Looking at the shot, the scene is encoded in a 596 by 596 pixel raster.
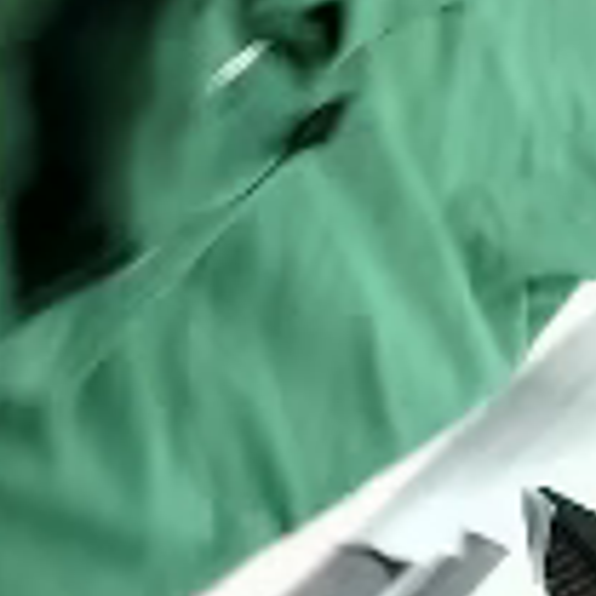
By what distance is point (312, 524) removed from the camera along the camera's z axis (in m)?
0.510

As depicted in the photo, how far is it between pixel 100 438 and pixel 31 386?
0.036 meters

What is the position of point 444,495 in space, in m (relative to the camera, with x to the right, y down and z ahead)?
(0.063, 0.086, 0.600)

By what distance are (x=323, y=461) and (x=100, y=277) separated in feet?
0.484

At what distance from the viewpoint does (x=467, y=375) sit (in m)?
0.537

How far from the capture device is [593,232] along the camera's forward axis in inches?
24.64

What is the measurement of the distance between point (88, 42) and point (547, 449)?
0.422 metres

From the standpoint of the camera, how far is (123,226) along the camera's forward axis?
1.135 ft

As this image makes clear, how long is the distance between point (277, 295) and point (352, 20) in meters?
0.086

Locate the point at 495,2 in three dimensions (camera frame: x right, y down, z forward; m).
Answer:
(0.071, -0.106, 0.502)

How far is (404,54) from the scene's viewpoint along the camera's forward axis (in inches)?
17.89

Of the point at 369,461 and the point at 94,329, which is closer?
the point at 94,329

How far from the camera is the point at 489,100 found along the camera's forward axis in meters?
0.515

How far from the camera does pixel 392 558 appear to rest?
56.8 cm

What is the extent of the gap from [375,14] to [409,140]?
5.7cm

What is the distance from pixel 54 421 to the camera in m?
0.352

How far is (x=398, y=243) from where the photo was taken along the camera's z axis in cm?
47.5

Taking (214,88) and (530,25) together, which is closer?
(214,88)

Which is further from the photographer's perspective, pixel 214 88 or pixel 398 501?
pixel 398 501

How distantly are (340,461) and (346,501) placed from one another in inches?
2.19

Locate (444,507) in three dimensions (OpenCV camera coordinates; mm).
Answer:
(64, 91, 601)
